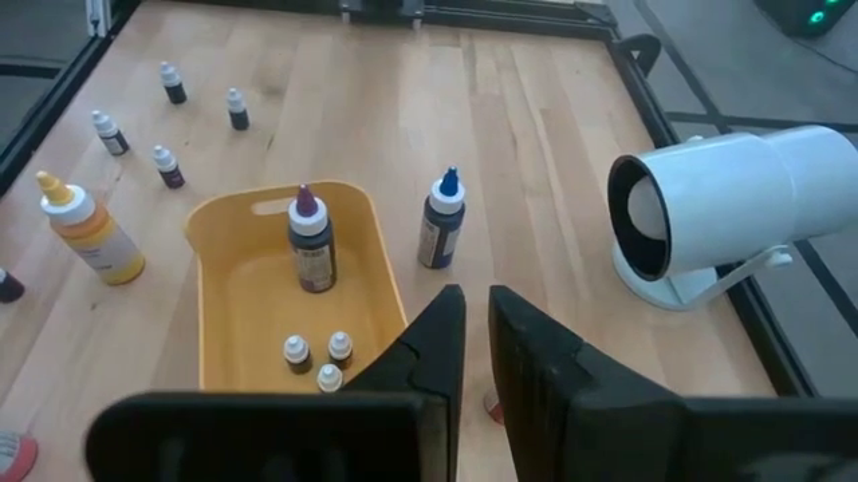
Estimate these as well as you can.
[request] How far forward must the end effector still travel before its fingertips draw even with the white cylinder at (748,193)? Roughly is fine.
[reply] 21 centimetres
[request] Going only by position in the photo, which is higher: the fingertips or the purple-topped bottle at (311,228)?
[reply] the purple-topped bottle at (311,228)
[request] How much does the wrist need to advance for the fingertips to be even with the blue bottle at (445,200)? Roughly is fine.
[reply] 24 centimetres
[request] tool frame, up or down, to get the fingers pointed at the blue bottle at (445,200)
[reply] down
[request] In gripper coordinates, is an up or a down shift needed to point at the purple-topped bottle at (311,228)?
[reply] down
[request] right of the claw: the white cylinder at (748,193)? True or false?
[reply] true
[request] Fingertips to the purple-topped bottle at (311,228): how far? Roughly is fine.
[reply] 23 centimetres
